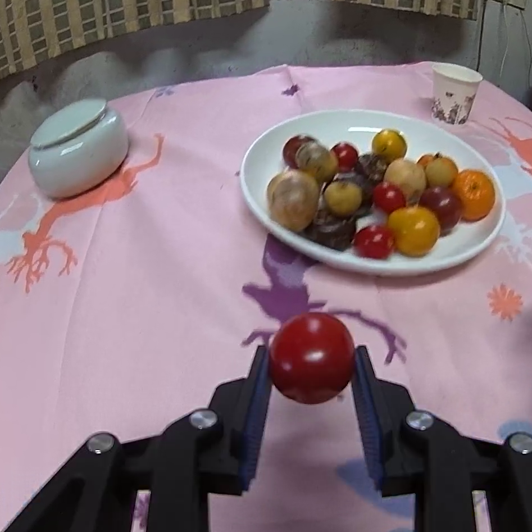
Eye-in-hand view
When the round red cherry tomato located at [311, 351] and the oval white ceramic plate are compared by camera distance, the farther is the oval white ceramic plate.
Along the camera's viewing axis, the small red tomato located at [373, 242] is 251 mm out.
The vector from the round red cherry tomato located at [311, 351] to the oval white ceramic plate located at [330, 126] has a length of 344 mm.
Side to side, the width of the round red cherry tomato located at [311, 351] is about 27 mm.
